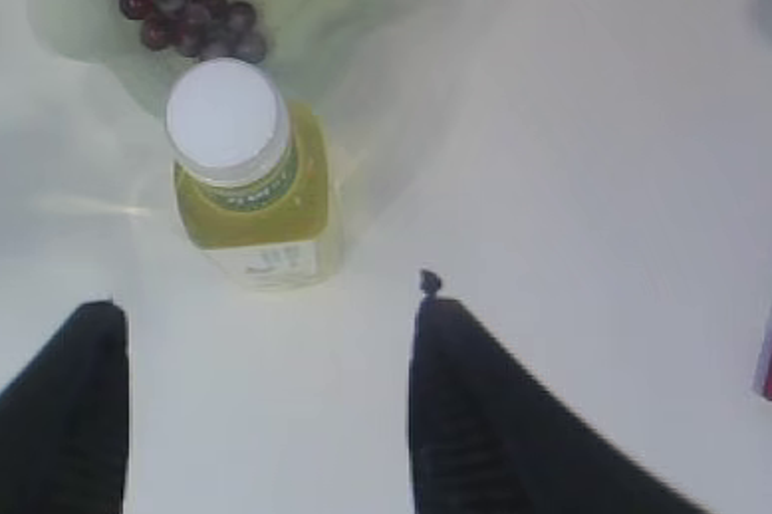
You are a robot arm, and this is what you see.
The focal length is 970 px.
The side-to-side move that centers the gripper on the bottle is 0.3cm left.
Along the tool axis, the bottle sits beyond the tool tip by 19.5cm.
